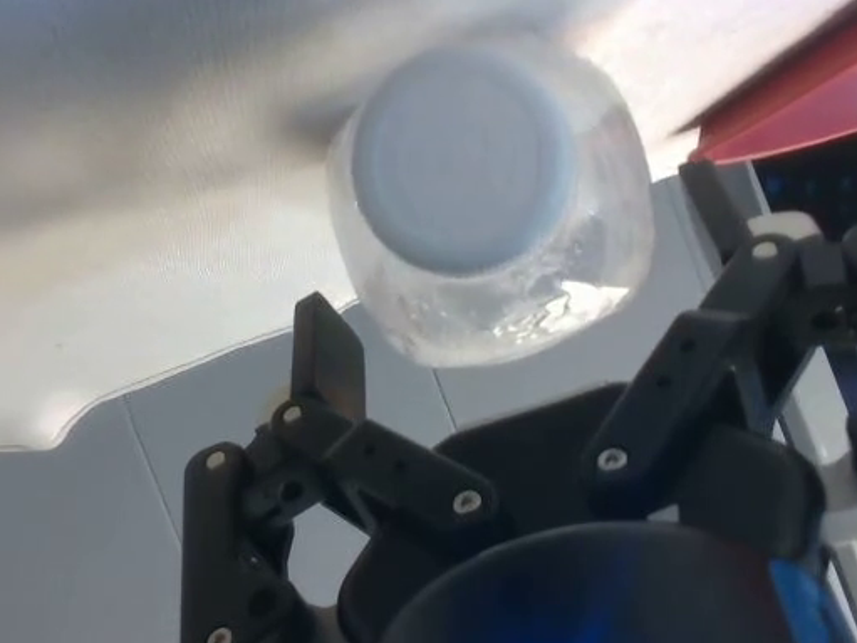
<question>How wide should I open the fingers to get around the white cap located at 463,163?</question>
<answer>1.2 in.</answer>
